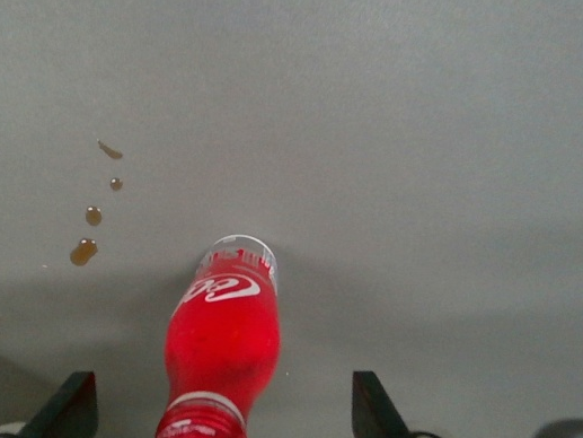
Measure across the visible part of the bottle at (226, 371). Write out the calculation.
Physical size ≈ 4.2 cm
Opposite edges: (165, 363), (270, 377)
Apparent size = √((270 − 165)² + (377 − 363)²) = 106 px
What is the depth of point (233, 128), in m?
0.282
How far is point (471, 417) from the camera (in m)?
0.325
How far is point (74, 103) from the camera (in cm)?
28.1
